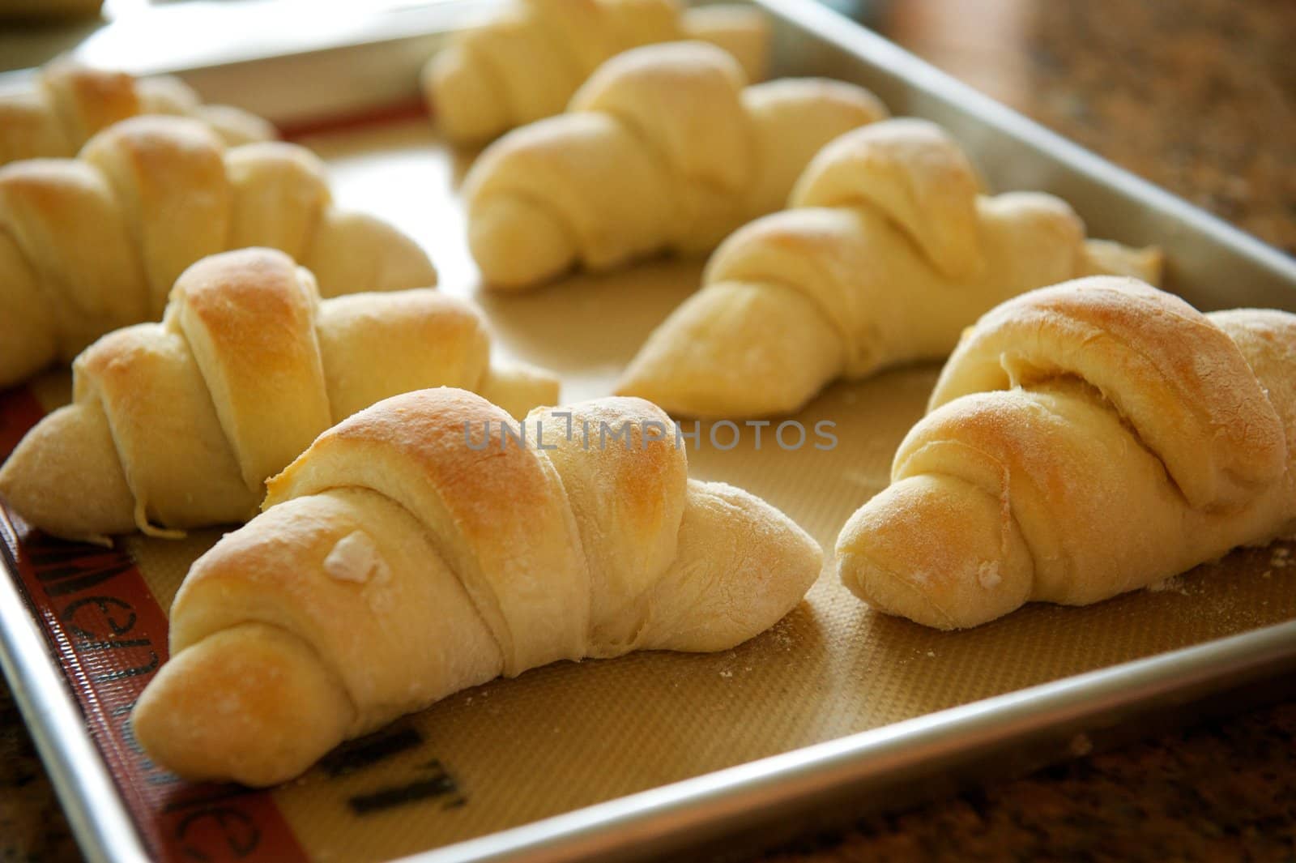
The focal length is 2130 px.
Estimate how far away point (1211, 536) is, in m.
0.405
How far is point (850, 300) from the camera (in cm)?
47.5
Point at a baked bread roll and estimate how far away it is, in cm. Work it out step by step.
Location: (453, 575)
Edges: (136, 705), (774, 508)
Span in the image = √((774 − 136)² + (705 − 508)²) = 668 px
Actual span ≈ 11.5 cm
Distance = focal length × actual span / span in the image = 2130 × 11.5 / 668 = 36.7 cm
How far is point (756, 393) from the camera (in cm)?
46.5
